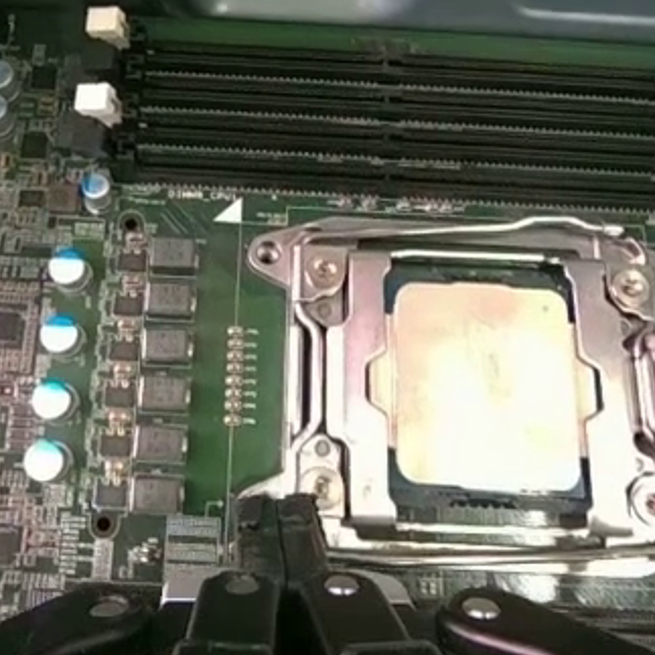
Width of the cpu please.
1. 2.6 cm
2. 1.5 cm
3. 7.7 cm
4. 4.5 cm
4
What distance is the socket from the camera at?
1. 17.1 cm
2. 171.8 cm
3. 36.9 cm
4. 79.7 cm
1
